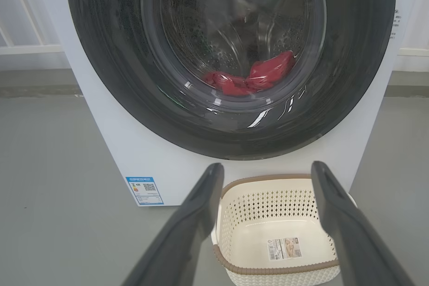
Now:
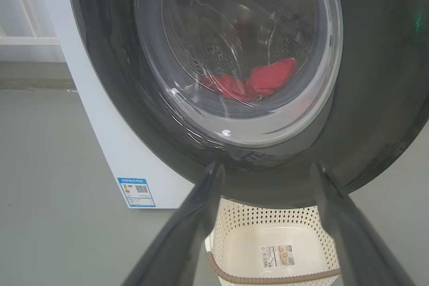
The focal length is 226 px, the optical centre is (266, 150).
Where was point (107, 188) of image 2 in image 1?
[116, 188]
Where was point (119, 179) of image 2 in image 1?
[127, 178]
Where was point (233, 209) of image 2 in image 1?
[239, 204]
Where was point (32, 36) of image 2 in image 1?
[39, 44]
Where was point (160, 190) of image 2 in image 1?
[167, 188]
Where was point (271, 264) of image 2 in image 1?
[278, 257]
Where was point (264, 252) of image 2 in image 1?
[270, 245]
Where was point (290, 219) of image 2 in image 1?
[295, 212]
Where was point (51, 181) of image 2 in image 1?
[63, 183]
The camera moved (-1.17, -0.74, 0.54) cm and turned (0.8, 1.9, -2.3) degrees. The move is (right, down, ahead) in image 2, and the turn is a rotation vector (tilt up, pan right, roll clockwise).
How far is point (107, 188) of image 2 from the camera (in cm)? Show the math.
In image 1: (116, 188)
Lens distortion: small
With the camera's turn undone = (116, 188) rotated by (-0.8, -1.9, 2.3) degrees = (103, 186)
Disparity in x = 103 - 107 = -4 px, too small to triangulate
Depth by eye: about 71.3 cm
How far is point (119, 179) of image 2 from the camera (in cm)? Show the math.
In image 1: (127, 178)
Lens distortion: small
With the camera's turn undone = (127, 178) rotated by (-0.8, -1.9, 2.3) degrees = (115, 176)
Disparity in x = 115 - 119 = -4 px, too small to triangulate
Depth by eye: about 56.0 cm
